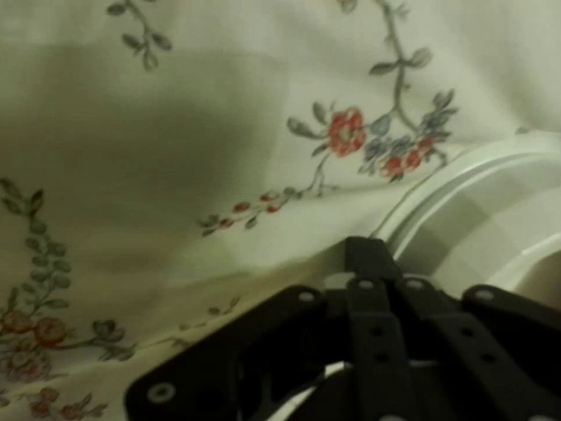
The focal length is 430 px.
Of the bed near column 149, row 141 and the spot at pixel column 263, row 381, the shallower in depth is the spot at pixel column 263, row 381.
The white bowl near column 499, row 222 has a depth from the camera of 0.147 meters.
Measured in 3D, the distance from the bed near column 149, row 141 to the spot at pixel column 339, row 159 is 0.062 meters.
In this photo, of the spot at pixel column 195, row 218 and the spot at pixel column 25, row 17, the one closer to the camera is the spot at pixel column 25, row 17.
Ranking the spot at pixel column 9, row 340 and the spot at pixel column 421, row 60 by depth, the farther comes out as the spot at pixel column 9, row 340.
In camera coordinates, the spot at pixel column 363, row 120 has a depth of 0.140 meters.
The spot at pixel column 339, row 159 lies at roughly 0.146 meters from the camera.
